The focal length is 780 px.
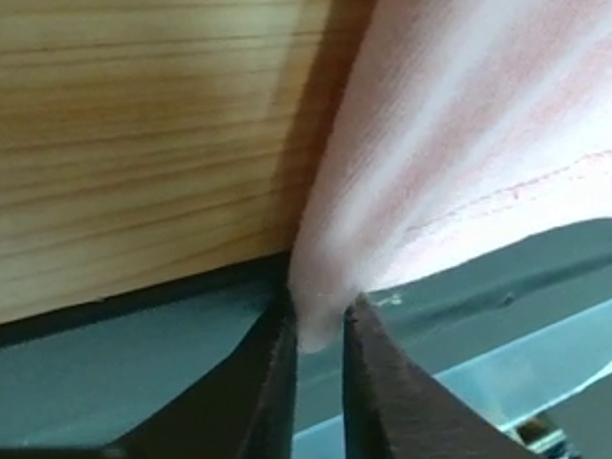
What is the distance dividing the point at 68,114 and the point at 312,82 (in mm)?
29

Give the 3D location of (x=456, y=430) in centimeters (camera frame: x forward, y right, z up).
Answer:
(8.4, 1.6, -2.2)

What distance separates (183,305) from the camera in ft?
0.409

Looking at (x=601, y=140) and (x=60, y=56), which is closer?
(x=60, y=56)

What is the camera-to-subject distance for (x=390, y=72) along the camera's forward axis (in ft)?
0.278

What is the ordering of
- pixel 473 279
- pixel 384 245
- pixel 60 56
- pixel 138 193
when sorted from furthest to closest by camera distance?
pixel 473 279
pixel 384 245
pixel 138 193
pixel 60 56

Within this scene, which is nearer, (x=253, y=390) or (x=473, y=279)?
(x=253, y=390)

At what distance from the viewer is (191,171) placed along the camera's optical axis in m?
0.095

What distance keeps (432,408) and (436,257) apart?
0.057 m

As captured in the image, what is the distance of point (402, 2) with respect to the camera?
0.077 metres

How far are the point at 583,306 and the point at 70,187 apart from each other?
0.260m

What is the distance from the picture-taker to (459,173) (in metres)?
0.115

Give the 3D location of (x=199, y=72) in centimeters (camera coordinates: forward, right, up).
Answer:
(7.9, -1.1, 1.6)

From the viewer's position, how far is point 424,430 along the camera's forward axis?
84 mm

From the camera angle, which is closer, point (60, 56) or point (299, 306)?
point (60, 56)

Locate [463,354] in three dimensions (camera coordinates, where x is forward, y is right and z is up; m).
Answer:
(0.265, 0.054, -0.043)

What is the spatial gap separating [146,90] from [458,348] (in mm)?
197

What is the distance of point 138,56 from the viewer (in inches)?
2.85

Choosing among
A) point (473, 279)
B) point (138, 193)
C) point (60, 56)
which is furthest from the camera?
point (473, 279)

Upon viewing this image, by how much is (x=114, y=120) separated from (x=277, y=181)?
34mm

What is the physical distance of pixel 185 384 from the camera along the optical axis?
0.161 m

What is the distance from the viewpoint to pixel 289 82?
0.289ft
